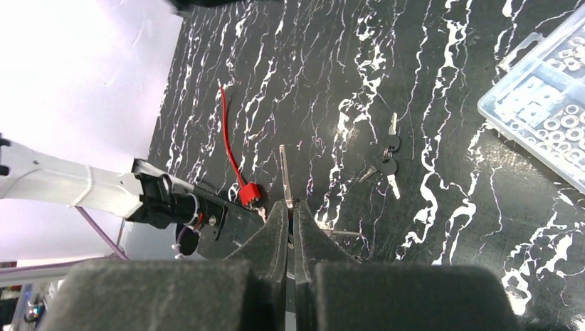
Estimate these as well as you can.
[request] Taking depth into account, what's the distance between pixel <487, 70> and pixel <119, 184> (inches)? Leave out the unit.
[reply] 21.6
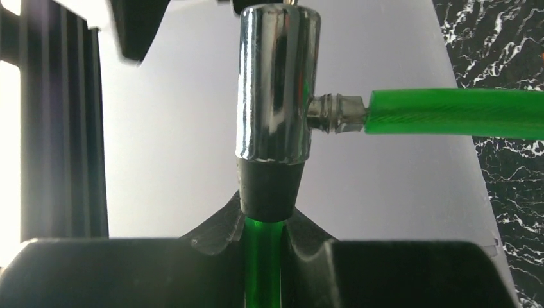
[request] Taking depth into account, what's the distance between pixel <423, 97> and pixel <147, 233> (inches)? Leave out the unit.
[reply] 33.9
